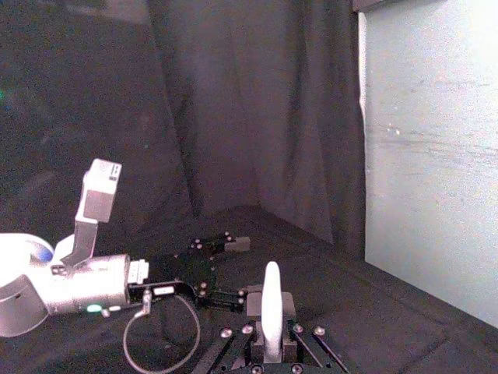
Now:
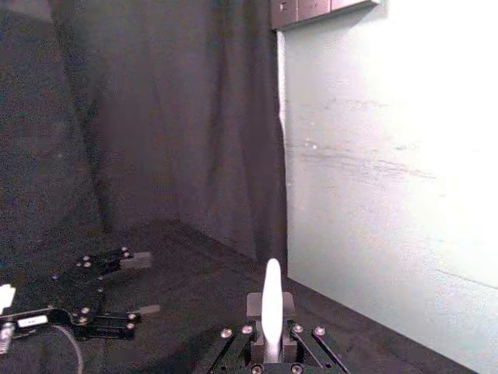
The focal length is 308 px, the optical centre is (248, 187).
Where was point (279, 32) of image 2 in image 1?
[361, 13]
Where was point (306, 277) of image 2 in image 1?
[385, 265]
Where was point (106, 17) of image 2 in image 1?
[195, 18]
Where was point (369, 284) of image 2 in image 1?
[457, 275]
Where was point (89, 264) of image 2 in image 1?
[200, 246]
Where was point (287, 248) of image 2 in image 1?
[365, 235]
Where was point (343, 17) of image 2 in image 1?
out of view
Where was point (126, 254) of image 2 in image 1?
[229, 238]
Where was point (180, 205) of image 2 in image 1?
[259, 191]
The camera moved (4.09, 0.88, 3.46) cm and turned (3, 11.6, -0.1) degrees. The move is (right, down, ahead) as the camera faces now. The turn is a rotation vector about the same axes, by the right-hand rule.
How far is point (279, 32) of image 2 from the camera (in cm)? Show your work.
Match in image 1: (361, 13)
Lens distortion: small
Corrected for the turn = (361, 13) rotated by (-3, -11.6, 0.1) degrees = (293, 42)
Shift in x = 293 - 279 = 14 px
Pixels from centre = 293 - 248 = 45 px
Depth = (focal length · move right - pixels from centre · move ahead) / shift = (308 · 4.09 - 45 · 3.46) / 14 = (1259.72 - 155.7) / 14 = 1104.02 / 14 = 78.9 cm
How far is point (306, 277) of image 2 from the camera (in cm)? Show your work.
Match in image 1: (385, 265)
Lens distortion: small
Corrected for the turn = (385, 265) rotated by (-3, -11.6, 0.1) degrees = (317, 277)
Shift in x = 317 - 306 = 11 px
Pixels from centre = 317 - 248 = 69 px
Depth = (focal length · move right - pixels from centre · move ahead) / shift = (308 · 4.09 - 69 · 3.46) / 11 = (1259.72 - 238.74) / 11 = 1020.98 / 11 = 92.8 cm
